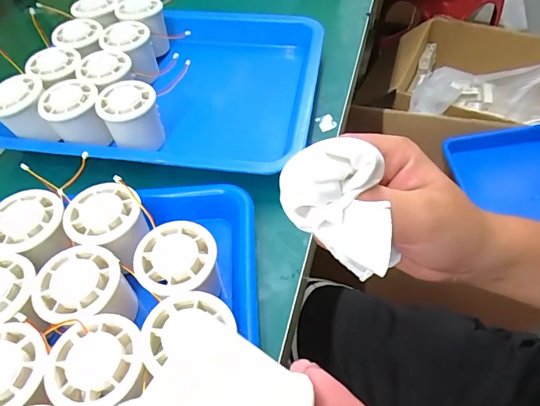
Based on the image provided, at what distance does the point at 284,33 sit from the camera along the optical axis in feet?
1.653

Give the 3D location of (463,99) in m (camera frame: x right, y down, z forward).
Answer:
(0.537, -0.286, 1.113)

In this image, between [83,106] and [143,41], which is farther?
[143,41]

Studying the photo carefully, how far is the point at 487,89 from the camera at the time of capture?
1157 mm

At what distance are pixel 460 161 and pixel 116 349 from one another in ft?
2.611

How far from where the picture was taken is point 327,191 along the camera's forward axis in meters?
0.198

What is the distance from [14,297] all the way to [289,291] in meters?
0.194

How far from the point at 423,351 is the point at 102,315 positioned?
343 mm

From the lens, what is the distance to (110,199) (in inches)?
12.34

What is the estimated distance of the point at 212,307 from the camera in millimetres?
261

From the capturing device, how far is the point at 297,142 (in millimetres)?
379

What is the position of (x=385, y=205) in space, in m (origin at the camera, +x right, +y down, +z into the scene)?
(0.057, 0.001, 0.197)

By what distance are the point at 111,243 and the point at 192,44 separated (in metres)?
0.325

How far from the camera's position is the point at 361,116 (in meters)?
0.869

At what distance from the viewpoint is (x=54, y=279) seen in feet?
0.900

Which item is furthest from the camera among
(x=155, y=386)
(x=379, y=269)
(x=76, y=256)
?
(x=76, y=256)

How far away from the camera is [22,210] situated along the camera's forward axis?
0.313 meters

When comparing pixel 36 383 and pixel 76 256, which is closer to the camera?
pixel 36 383

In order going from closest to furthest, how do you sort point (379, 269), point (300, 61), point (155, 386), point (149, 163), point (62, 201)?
point (379, 269) < point (155, 386) < point (62, 201) < point (149, 163) < point (300, 61)

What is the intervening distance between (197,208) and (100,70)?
0.190 meters

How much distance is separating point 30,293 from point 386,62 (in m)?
1.189

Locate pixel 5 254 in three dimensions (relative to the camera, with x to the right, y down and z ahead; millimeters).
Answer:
(-191, 37, 290)

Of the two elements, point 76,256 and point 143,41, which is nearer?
point 76,256
